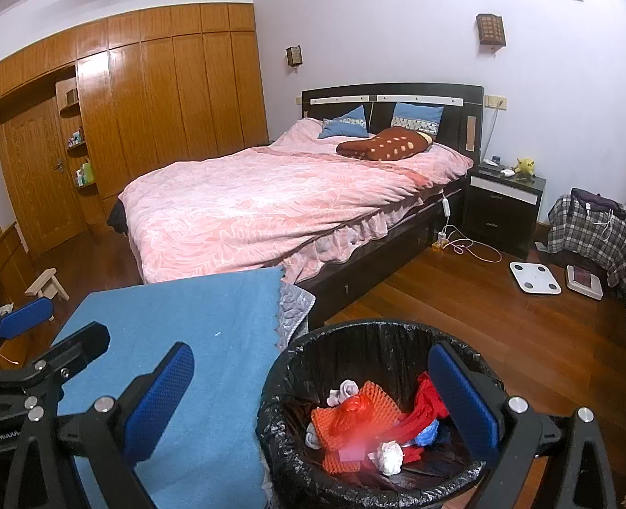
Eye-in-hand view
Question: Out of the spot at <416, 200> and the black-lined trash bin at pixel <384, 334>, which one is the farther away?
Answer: the spot at <416, 200>

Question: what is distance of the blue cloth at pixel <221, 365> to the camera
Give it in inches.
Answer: approx. 16.9 in

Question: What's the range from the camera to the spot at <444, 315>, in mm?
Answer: approx. 1149 mm

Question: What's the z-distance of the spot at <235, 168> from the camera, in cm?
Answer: approx. 166.5 cm

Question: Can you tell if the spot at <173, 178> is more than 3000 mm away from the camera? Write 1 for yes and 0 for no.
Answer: 0

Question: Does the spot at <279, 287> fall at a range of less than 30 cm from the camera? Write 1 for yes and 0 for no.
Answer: 0

